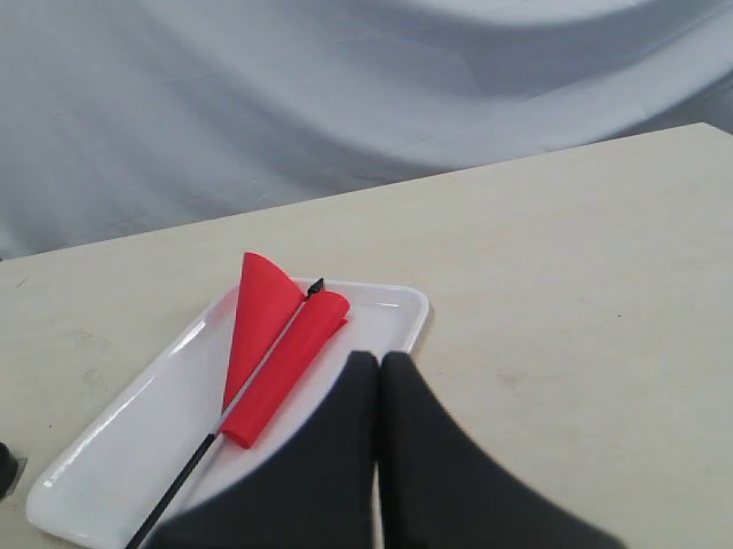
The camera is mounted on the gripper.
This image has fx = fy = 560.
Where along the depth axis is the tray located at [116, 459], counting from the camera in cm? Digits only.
37.7

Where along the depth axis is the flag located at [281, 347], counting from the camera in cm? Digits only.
43.2

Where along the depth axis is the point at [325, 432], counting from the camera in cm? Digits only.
8.3

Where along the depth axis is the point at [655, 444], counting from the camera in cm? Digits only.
31.8

